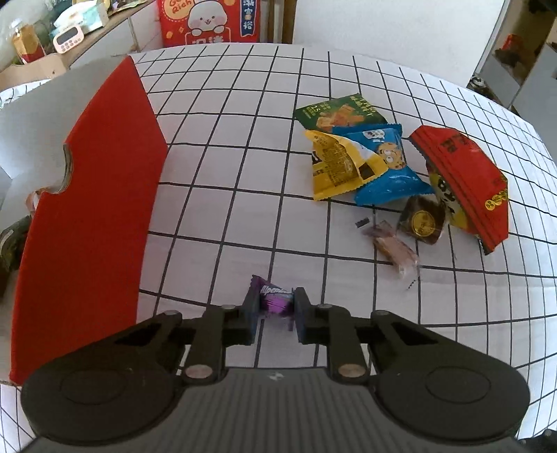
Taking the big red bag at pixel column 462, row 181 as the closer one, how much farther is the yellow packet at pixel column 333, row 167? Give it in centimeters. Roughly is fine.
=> 4 cm.
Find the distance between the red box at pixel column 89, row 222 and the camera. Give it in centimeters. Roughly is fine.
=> 12 cm.
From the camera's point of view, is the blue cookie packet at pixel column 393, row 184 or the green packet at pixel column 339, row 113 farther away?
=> The green packet.
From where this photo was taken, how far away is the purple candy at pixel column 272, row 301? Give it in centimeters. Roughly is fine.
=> 14 cm.
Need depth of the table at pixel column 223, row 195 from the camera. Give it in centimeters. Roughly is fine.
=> 20 cm.
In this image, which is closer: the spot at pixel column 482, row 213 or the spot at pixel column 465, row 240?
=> The spot at pixel column 482, row 213.
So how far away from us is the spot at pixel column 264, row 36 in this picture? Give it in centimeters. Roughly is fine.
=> 73 cm.
